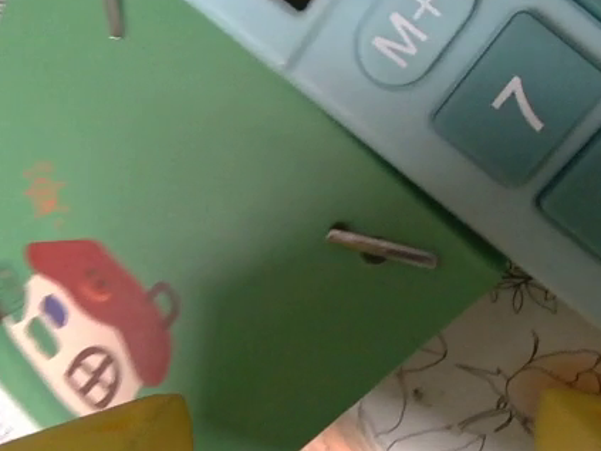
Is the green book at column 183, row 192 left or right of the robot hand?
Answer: left
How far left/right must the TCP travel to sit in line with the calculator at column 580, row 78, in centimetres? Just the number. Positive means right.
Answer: +2.6
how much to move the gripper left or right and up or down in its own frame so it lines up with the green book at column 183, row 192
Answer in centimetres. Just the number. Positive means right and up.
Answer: [-2.9, +3.5]
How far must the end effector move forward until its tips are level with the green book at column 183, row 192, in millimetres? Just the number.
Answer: 13
